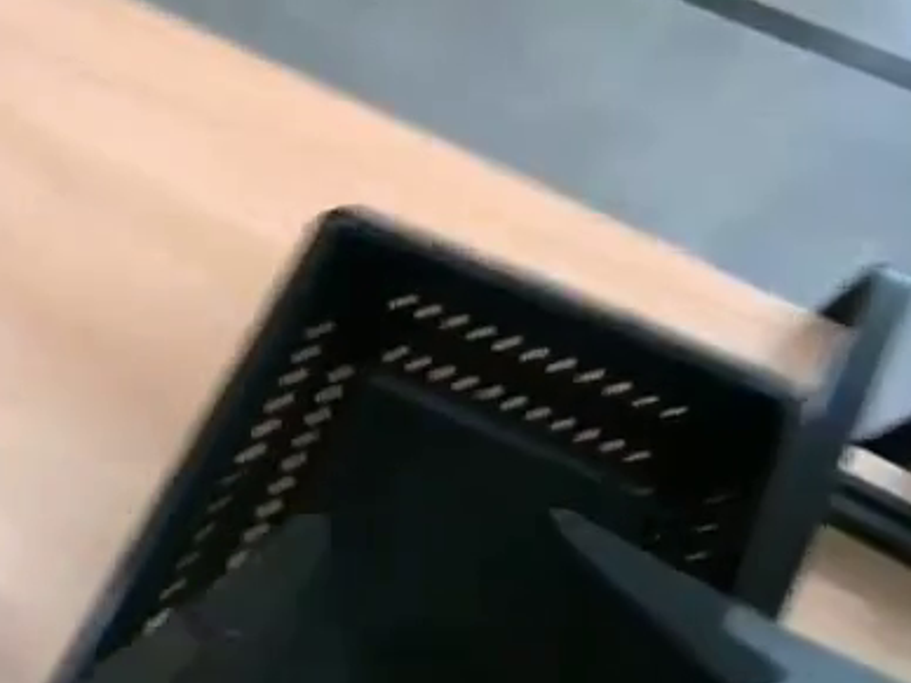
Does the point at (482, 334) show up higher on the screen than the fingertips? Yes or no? yes
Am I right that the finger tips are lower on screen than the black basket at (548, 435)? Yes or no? yes
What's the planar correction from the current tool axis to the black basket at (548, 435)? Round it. right by 4 cm, down by 2 cm
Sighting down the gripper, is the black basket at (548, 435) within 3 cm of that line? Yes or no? no
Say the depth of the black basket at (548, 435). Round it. 21 cm
